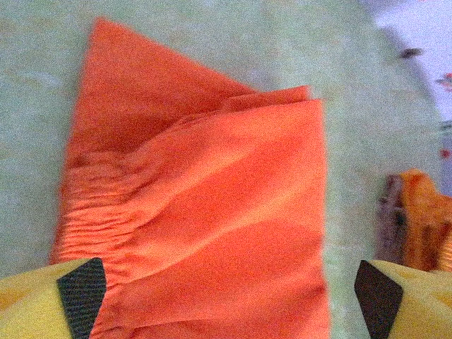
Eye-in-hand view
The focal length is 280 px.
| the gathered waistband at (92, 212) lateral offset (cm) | left 9 |
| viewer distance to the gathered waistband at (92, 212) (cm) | 17 |
